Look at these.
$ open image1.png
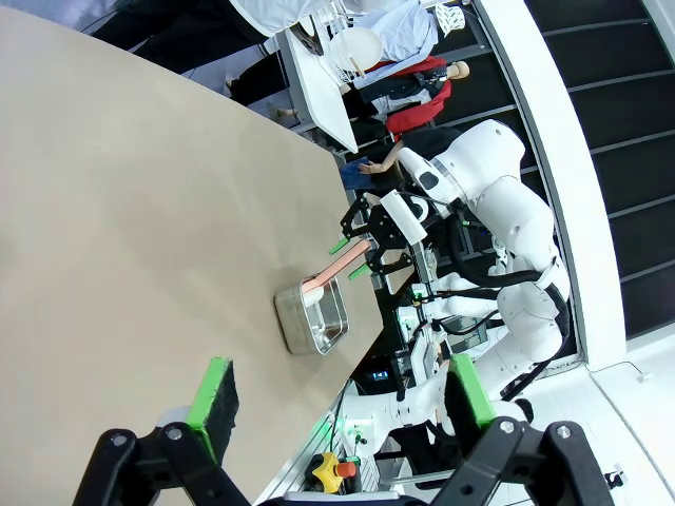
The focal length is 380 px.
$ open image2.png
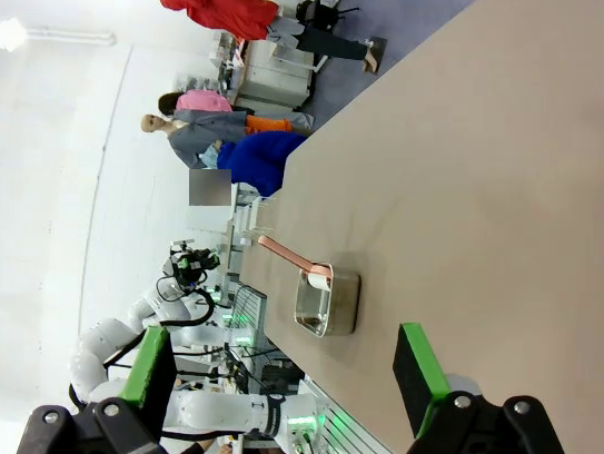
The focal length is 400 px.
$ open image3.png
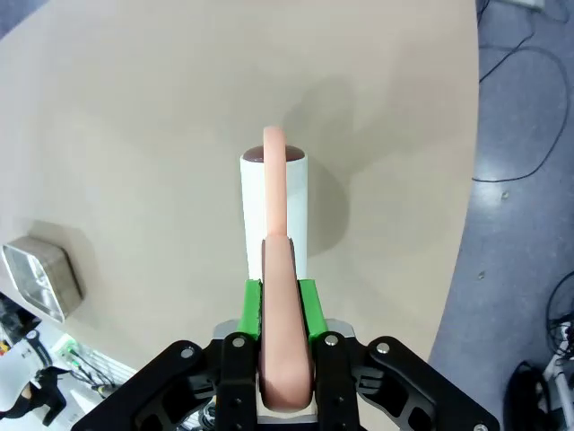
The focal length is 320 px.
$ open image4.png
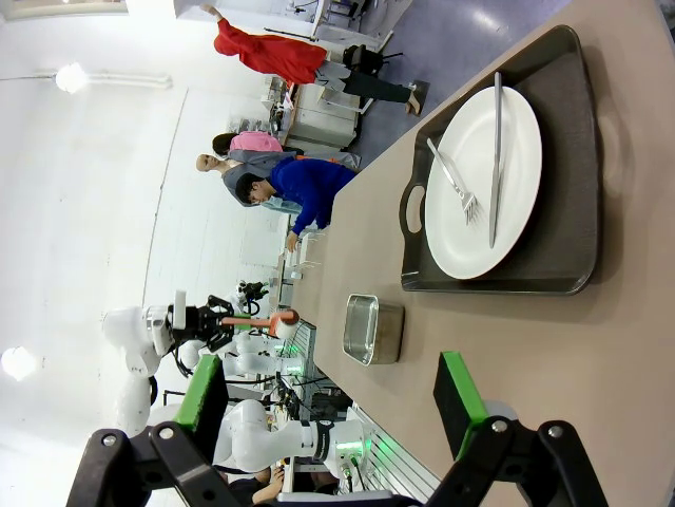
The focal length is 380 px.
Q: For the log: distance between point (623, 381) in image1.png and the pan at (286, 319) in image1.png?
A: approx. 4.18 metres
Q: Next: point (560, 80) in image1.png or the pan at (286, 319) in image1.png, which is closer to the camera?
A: the pan at (286, 319) in image1.png
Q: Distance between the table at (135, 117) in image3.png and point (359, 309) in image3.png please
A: approx. 0.30 metres
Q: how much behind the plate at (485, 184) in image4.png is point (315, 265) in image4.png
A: approx. 1.93 metres
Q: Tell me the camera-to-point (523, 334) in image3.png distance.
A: approx. 1.15 metres
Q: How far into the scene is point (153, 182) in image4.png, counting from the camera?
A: approx. 4.04 metres
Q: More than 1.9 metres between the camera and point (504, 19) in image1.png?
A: yes
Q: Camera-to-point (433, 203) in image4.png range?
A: approx. 0.58 metres
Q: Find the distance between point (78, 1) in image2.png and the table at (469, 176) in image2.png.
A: approx. 4.81 metres
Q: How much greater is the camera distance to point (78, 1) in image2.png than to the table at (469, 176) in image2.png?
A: approx. 3.11 metres
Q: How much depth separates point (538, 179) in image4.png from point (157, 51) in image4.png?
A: approx. 3.40 metres
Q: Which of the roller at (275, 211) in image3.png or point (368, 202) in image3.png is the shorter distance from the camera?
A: the roller at (275, 211) in image3.png
